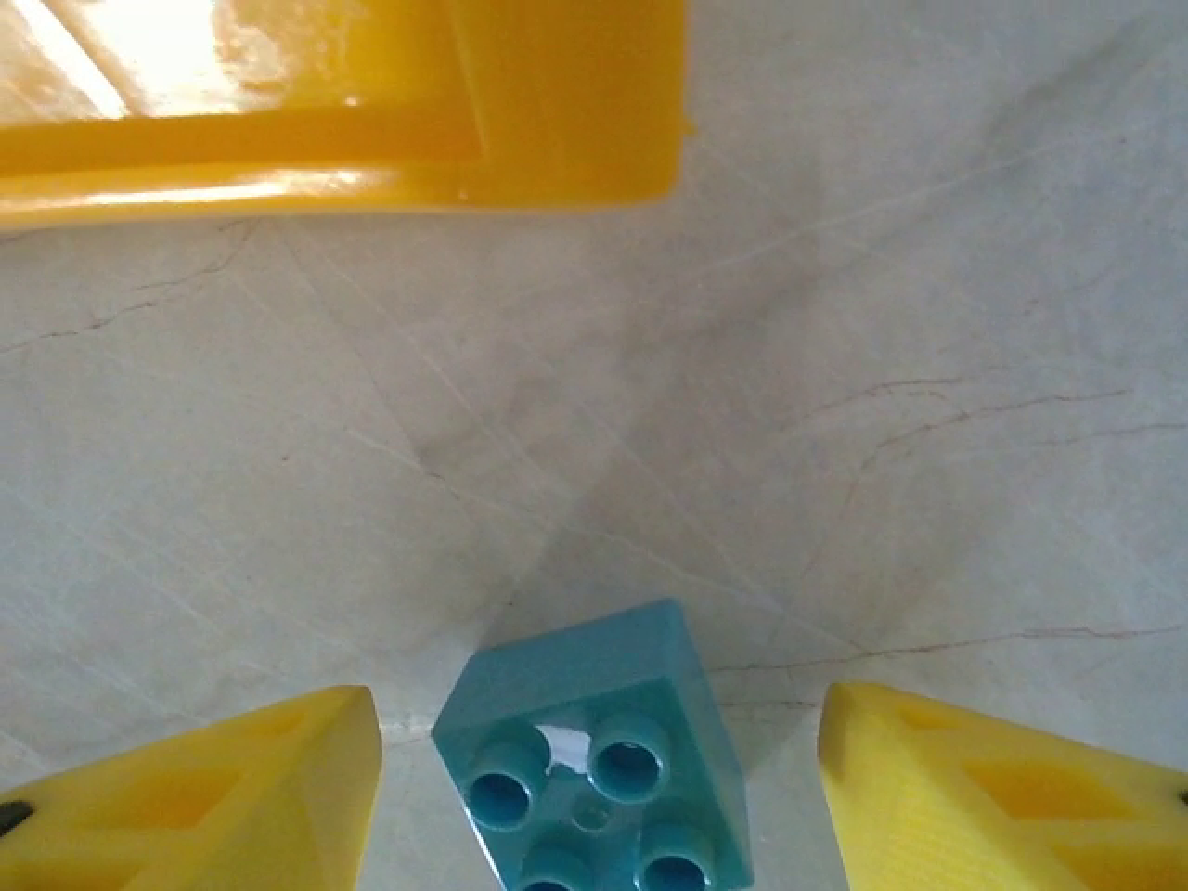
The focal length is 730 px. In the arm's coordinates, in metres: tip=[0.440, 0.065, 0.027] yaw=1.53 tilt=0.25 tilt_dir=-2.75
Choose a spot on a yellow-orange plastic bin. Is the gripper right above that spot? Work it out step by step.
Yellow-orange plastic bin: at (559, 130)
Spot straight below the gripper: (596, 723)
Offset right in the image ≈ 0.000 m
Offset up in the image ≈ 0.066 m
Image right, in the arm's axes = (cos(yaw), sin(yaw)) = (cos(1.53), sin(1.53)) = (0.041, 0.999)
Image up, in the arm's axes = (-sin(yaw), cos(yaw)) = (-0.999, 0.041)
Move = offset right · image right + offset up · image up = 0.000 · (0.041, 0.999) + 0.066 · (-0.999, 0.041) = (-0.066, 0.003) m
Goal = tip + move = (0.440, 0.065) + (-0.066, 0.003) = (0.374, 0.068) m
Distance to move = √((-0.066)² + 0.003²) = 0.066 m
Lined up (within 0.02 m)? 0.066 ≥ 0.02, so no
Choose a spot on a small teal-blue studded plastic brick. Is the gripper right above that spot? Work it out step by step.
Small teal-blue studded plastic brick: at (591, 713)
Spot straight below the gripper: (596, 723)
Offset right in the image ≈ 0.000 m
Offset up in the image ≈ 0.005 m
Image right, in the arm's axes = (cos(yaw), sin(yaw)) = (cos(1.53), sin(1.53)) = (0.041, 0.999)
Image up, in the arm's axes = (-sin(yaw), cos(yaw)) = (-0.999, 0.041)
Move = offset right · image right + offset up · image up = 0.000 · (0.041, 0.999) + 0.005 · (-0.999, 0.041) = (-0.005, 0.000) m
Goal = tip + move = (0.440, 0.065) + (-0.005, 0.000) = (0.435, 0.065) m
Distance to move = √((-0.005)² + 0.000²) = 0.005 m
Lined up (within 0.02 m)? 0.005 < 0.02, so yes
